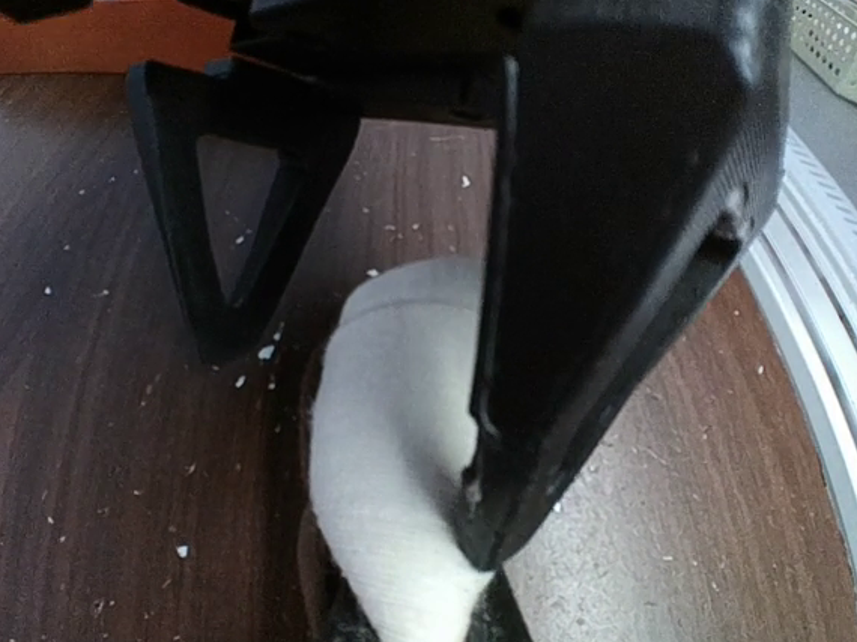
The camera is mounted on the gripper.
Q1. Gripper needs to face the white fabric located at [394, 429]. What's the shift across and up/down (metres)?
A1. left: 0.01 m, up: 0.04 m

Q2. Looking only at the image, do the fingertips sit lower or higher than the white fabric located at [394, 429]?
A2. lower

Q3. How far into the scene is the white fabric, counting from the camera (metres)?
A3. 0.08 m

